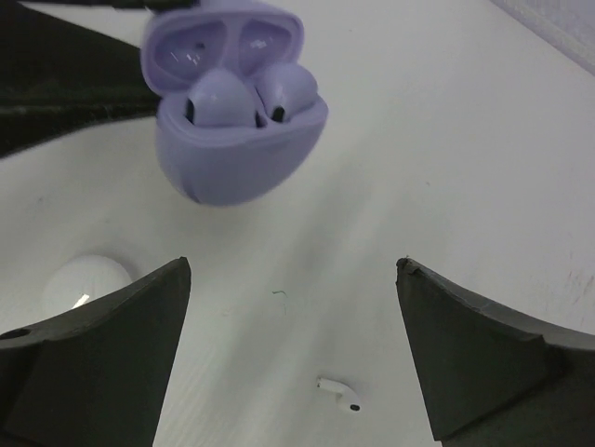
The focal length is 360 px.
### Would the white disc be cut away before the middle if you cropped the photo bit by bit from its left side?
yes

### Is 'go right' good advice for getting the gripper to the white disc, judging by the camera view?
no

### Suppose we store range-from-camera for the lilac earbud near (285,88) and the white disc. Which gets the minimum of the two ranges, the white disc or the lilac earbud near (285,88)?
the lilac earbud

